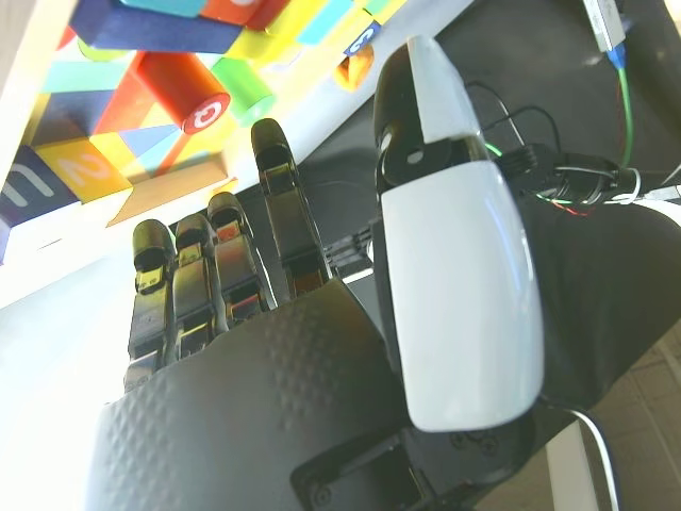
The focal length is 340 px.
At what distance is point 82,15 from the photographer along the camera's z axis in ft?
0.266

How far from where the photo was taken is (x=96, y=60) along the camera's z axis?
0.126 metres

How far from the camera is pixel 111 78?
0.457ft

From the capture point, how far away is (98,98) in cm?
14.2

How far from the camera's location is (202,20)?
0.109 m

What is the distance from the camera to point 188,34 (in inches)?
4.33
